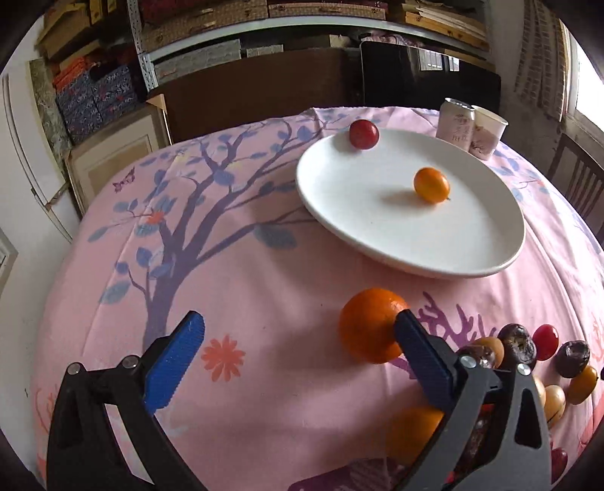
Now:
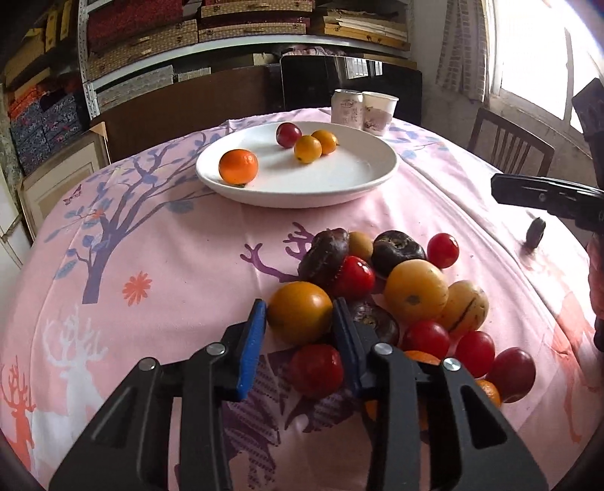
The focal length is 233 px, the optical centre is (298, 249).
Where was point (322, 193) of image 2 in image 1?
[471, 276]
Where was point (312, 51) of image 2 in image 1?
[392, 39]
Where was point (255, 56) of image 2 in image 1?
[331, 37]
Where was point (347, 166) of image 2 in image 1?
[468, 208]
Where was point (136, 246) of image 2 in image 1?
[215, 289]
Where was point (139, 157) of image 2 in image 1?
[208, 143]
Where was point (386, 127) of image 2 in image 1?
[492, 152]
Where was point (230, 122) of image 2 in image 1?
[316, 111]
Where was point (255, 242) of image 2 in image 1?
hidden
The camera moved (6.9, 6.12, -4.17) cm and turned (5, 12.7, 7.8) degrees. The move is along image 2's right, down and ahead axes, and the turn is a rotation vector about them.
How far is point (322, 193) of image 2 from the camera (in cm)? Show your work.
In image 1: (471, 276)
Lens distortion: too large to triangulate
Depth by eye ≈ 18.7 cm
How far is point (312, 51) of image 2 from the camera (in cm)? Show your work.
In image 1: (392, 39)
Lens distortion: too large to triangulate
Depth by eye ≈ 88.7 cm
